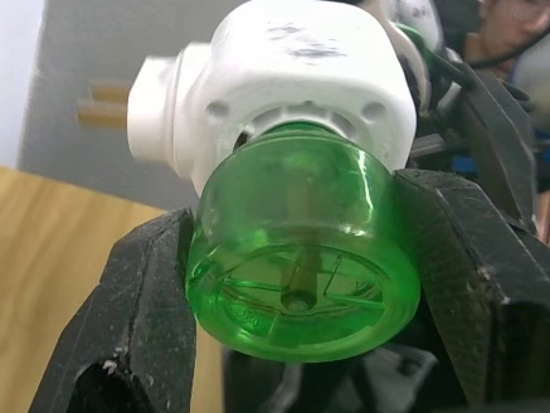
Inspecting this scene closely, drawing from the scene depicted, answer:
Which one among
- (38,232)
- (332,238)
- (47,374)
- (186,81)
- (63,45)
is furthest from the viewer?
(63,45)

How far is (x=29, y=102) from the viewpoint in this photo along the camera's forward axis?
0.572 m

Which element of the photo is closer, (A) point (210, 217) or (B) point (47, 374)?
(B) point (47, 374)

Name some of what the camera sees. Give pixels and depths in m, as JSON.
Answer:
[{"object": "heater", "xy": [292, 84], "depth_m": 0.109}, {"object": "bottle", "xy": [292, 256], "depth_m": 0.089}]

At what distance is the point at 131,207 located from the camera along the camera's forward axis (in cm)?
43.9

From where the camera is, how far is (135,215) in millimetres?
433

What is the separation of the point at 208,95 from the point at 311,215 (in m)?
0.042

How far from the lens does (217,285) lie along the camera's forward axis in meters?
0.093

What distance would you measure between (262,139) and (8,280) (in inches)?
11.49

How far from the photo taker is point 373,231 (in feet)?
0.289

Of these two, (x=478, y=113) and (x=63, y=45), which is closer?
(x=478, y=113)

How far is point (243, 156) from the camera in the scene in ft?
0.332

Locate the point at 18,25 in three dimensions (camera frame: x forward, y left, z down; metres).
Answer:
(0.456, 0.251, -0.176)

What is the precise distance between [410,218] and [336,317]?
26mm

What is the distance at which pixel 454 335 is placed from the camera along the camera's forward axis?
0.077 metres

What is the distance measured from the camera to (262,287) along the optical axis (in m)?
0.096

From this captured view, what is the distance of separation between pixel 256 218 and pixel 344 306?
0.028m

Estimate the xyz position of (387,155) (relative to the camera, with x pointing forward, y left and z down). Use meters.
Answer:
(0.120, -0.027, -0.013)
